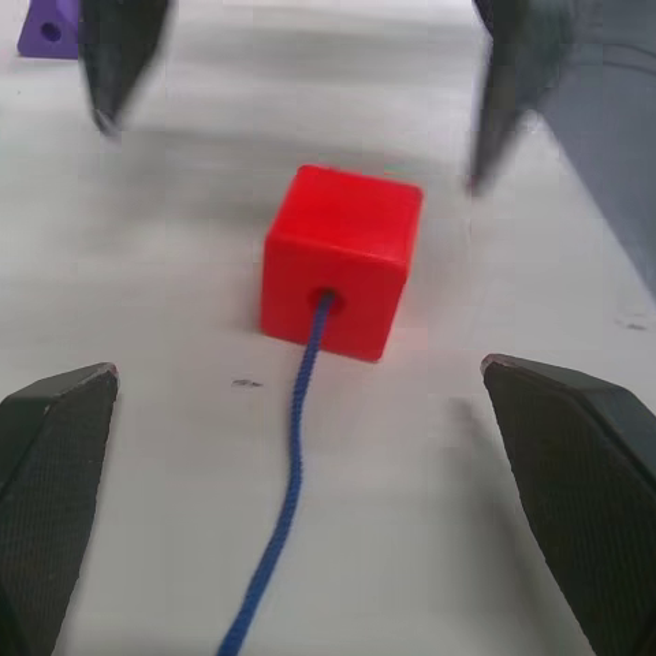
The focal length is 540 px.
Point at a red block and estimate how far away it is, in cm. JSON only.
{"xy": [343, 260], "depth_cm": 10.3}
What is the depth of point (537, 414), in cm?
8.1
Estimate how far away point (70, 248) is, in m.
0.14
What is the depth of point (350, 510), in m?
0.10
